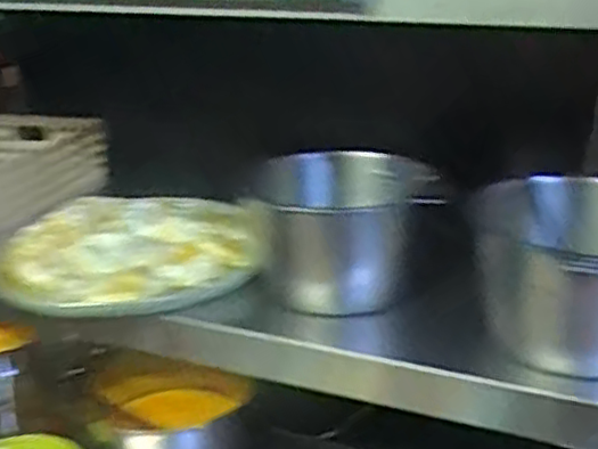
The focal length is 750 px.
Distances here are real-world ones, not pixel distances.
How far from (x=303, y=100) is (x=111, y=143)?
25.0 centimetres

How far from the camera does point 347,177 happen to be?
0.683 m

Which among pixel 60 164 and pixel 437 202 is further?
pixel 60 164

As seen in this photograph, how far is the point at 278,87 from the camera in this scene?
27.73 inches

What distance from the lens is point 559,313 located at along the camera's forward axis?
0.520 m

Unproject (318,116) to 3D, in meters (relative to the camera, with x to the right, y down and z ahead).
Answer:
(0.020, -0.111, 0.779)

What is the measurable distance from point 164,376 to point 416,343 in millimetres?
400

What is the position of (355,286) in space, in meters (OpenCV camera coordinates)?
(0.046, 0.050, 0.608)

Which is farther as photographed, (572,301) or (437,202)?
(437,202)

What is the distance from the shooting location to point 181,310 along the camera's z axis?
61.8 cm

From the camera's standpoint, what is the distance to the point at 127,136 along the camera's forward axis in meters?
0.848

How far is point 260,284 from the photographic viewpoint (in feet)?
2.119

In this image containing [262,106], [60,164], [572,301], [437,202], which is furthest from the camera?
[60,164]

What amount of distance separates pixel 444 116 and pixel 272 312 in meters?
0.349

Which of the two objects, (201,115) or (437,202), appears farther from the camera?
(201,115)

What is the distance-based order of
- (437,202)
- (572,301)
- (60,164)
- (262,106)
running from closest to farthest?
1. (572,301)
2. (437,202)
3. (262,106)
4. (60,164)

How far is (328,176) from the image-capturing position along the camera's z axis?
2.238ft

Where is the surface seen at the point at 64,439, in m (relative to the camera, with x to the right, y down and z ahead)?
(-0.260, 0.239, 0.850)

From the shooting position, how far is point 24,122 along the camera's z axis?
87.2cm

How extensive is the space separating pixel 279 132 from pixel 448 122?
0.660 feet

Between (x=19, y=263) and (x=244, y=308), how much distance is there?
0.199 m

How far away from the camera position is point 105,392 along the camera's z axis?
3.018 feet

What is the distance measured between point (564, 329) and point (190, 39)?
349 millimetres
